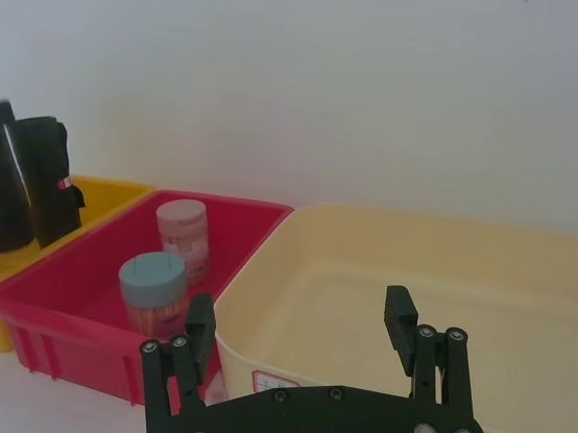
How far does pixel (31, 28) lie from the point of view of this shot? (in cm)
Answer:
About 54 cm from the camera.
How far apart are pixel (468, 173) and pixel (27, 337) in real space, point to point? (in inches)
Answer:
Roughly 17 in in a straight line.
